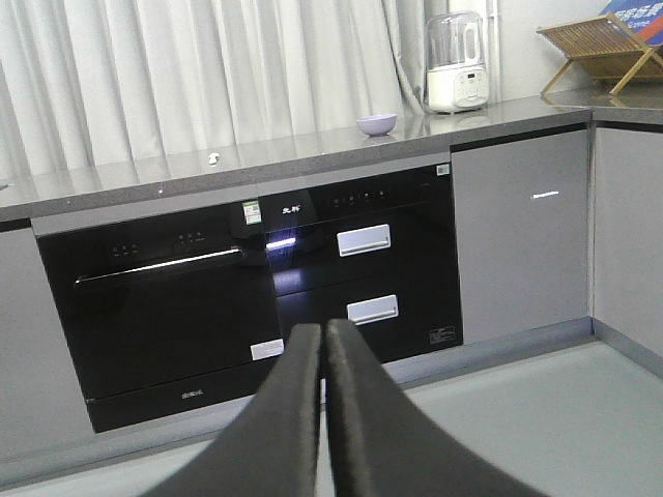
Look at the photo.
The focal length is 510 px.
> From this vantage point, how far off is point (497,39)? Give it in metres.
2.04
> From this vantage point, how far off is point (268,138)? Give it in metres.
2.01
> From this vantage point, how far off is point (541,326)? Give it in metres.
1.80
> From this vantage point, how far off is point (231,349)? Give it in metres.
1.58
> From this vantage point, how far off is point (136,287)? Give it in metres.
1.46
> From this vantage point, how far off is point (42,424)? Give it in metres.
1.51
